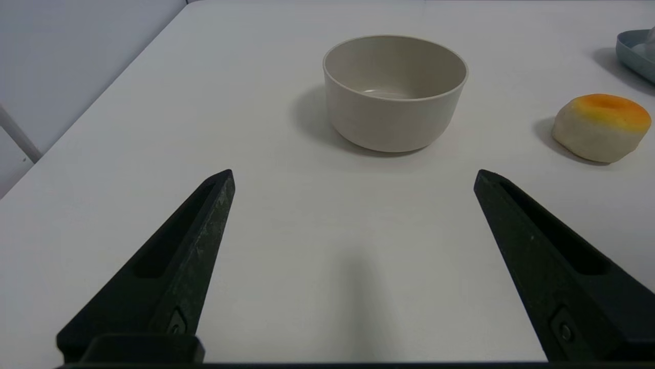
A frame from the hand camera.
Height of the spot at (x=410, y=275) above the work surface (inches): 0
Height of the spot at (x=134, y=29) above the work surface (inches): 1
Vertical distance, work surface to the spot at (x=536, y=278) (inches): 4
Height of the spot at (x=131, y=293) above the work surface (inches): 4
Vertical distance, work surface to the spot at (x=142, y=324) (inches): 4
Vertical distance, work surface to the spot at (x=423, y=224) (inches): 0
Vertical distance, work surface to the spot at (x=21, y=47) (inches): 3
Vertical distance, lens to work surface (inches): 7
